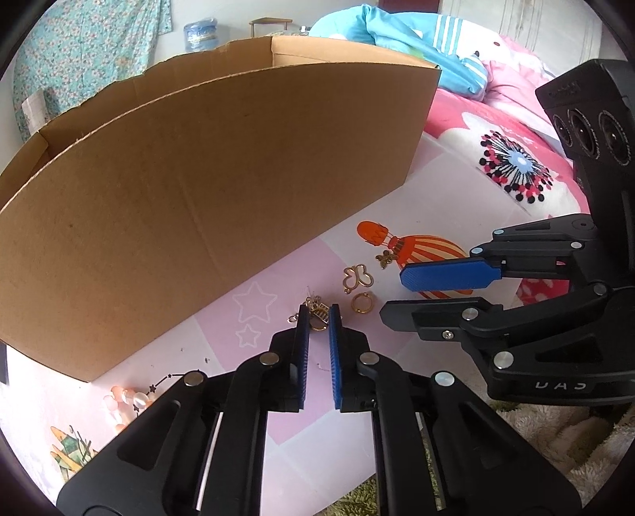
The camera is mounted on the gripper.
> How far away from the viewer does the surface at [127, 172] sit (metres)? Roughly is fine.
0.05m
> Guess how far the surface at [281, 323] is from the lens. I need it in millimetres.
127mm
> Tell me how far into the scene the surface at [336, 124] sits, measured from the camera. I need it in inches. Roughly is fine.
4in
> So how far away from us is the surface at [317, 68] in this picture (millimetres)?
68mm
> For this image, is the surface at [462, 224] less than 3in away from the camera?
Nope
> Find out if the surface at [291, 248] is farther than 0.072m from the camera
Yep
